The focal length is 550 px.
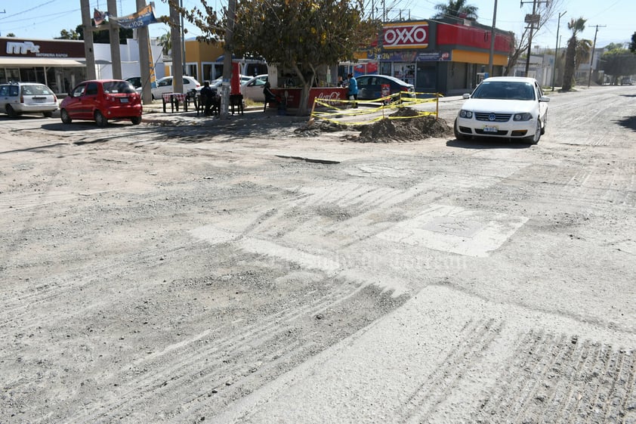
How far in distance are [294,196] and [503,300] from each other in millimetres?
4374

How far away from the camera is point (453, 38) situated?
47.0 meters

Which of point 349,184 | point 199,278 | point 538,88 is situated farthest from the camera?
point 538,88

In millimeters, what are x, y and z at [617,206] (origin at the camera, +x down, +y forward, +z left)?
(-75, 7789, -4221)

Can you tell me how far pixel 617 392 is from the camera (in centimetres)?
344

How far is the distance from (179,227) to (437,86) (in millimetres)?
44336

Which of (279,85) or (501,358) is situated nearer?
(501,358)

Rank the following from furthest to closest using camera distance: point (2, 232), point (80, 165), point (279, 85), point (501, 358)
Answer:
point (279, 85), point (80, 165), point (2, 232), point (501, 358)

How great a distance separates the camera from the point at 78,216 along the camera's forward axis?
7.55 m

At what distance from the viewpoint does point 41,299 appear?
486 cm

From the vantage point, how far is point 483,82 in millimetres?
15844

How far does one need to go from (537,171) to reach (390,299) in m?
6.81

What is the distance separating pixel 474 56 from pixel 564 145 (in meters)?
40.8

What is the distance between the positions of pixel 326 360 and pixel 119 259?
9.78ft

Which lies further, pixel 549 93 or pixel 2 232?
pixel 549 93

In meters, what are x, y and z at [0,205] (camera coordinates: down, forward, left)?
(-0.09, 8.20, 4.71)

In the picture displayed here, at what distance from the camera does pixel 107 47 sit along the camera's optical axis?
4628 cm

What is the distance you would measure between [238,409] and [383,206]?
16.4 feet

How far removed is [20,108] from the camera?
2403 centimetres

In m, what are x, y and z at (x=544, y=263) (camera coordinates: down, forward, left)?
(0.53, 5.66, -2.32)

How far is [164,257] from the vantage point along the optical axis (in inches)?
232

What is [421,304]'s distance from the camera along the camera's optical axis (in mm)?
4734

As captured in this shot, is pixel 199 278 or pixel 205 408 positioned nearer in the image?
pixel 205 408
